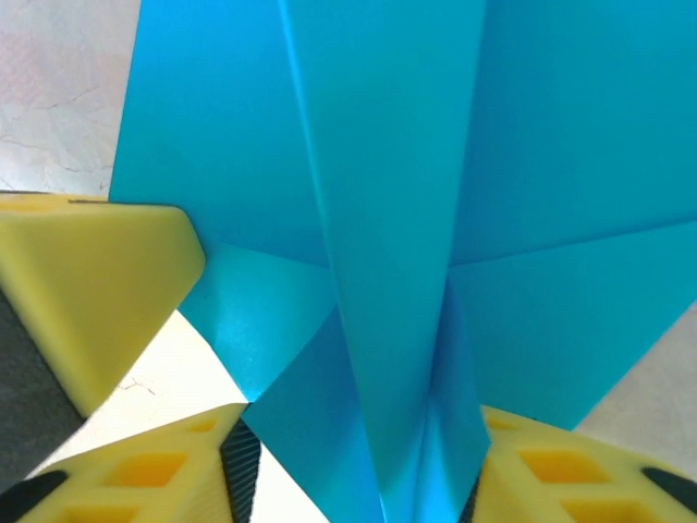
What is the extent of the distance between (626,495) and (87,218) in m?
0.093

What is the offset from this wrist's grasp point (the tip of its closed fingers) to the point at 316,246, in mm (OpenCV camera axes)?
(-7, -39, 0)

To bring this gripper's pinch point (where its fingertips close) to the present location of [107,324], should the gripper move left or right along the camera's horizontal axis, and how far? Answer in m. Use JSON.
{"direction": "left", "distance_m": 0.043}

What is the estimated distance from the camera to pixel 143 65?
0.089 metres

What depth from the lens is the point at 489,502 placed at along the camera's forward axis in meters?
0.069

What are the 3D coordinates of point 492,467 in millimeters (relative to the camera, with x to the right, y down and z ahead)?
(23, 32, 66)

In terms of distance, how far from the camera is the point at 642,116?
0.070 m

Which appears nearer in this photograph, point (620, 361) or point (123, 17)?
point (620, 361)

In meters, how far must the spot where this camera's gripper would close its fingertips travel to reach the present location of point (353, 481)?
0.019

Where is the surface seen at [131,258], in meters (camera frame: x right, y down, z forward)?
(-0.040, -0.001, 0.080)

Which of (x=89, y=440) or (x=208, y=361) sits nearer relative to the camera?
(x=208, y=361)

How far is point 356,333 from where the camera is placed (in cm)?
7.9

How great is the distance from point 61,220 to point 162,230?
0.069ft

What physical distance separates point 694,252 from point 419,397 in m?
0.055

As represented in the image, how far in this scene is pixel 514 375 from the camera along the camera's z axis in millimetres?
89

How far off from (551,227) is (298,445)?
6.8 cm

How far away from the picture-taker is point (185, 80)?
0.087 meters

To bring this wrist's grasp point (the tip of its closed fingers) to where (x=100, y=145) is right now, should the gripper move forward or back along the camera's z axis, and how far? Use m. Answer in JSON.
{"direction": "forward", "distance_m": 0.057}

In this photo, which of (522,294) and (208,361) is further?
(208,361)

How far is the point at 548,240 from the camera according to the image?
81 millimetres

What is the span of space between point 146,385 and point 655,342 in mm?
170

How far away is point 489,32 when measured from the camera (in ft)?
0.236

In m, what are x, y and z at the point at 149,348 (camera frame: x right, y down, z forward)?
(-0.075, 0.033, 0.165)

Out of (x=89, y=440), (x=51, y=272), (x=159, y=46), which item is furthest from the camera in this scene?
(x=89, y=440)

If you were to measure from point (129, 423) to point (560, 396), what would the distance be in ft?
0.580

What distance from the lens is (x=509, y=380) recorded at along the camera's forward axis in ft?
0.294

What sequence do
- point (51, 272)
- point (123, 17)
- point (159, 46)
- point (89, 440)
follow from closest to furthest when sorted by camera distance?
point (51, 272), point (159, 46), point (123, 17), point (89, 440)
